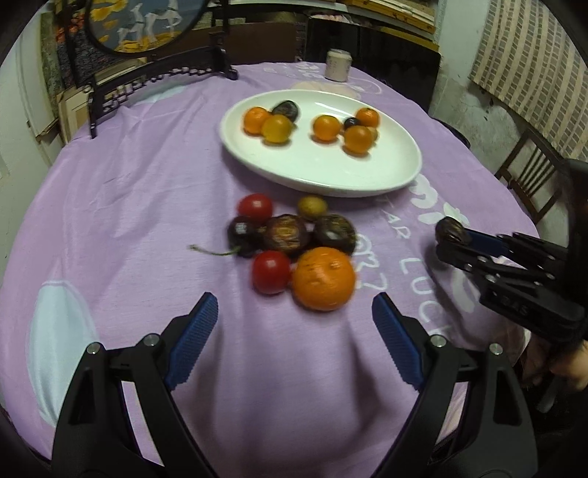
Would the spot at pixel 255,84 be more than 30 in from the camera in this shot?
no
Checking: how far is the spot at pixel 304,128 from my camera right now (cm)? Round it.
Estimated at 30 cm.
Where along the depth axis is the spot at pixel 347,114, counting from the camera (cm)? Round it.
Estimated at 33 cm.
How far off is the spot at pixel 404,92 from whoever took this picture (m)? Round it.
The spot at pixel 404,92 sits about 1.15 m away.
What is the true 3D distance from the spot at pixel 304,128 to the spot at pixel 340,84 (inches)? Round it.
About 12 in apart.
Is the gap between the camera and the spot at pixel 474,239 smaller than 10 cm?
no
